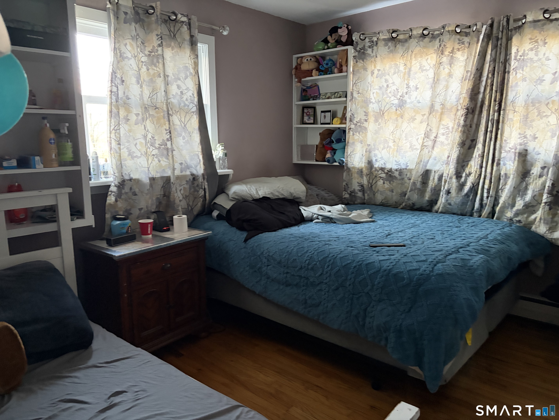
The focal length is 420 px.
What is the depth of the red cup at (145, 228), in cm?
267.3
